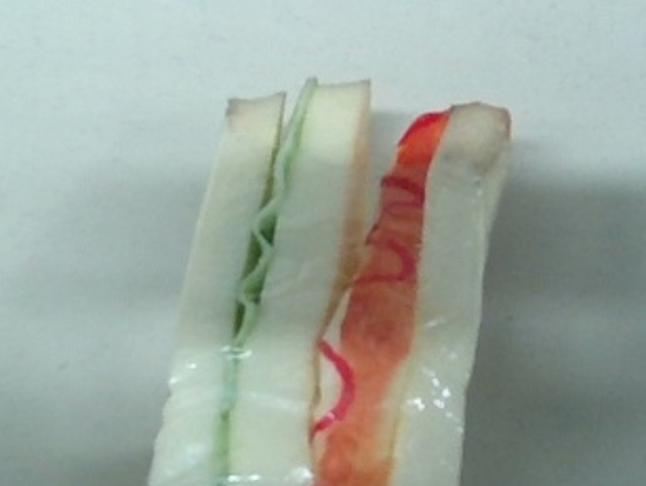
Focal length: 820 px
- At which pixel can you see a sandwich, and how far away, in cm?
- 325,442, 10.8 cm
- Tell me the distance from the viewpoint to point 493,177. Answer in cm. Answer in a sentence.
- Seen from the camera, point 493,177 lies at a depth of 12.5 cm.
